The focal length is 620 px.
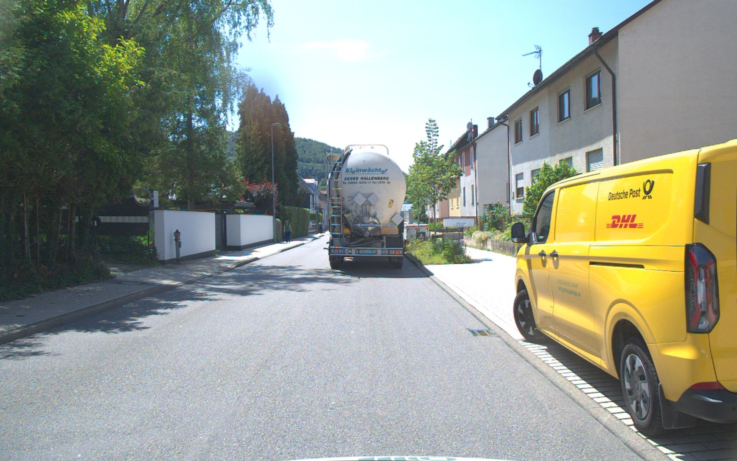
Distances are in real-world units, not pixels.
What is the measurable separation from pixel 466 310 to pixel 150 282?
8483 millimetres

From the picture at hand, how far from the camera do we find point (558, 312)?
6.54 metres

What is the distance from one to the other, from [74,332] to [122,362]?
2.37 metres

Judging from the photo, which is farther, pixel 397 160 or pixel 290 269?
pixel 290 269

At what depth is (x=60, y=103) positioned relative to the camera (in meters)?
11.5

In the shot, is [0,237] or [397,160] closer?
[0,237]

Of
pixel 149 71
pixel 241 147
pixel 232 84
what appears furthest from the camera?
pixel 241 147

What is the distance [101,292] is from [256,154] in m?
42.2

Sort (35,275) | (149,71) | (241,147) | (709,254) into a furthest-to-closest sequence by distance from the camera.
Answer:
1. (241,147)
2. (149,71)
3. (35,275)
4. (709,254)

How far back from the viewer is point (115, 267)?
1844 centimetres

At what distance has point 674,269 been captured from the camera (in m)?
3.99

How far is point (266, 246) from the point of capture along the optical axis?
3779 cm

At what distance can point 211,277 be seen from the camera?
1788 cm

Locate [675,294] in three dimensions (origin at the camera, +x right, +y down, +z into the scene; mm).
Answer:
(1932, 415, 3985)

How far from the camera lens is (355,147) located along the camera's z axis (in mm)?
20404

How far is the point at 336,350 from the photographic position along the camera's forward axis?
24.9 feet

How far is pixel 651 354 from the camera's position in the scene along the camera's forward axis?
438cm

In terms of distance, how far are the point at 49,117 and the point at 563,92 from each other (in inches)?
835

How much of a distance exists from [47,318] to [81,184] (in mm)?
5268

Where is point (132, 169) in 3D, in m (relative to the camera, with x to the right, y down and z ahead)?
(-5.82, -1.32, 14.90)

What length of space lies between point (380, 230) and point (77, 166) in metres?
8.85

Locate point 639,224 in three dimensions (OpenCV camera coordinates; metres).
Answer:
(1.97, -0.02, 4.60)

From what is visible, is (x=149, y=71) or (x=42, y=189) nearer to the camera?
(x=42, y=189)
